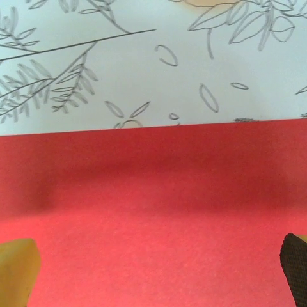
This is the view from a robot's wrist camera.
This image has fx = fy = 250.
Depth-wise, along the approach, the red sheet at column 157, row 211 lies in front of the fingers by 2cm.
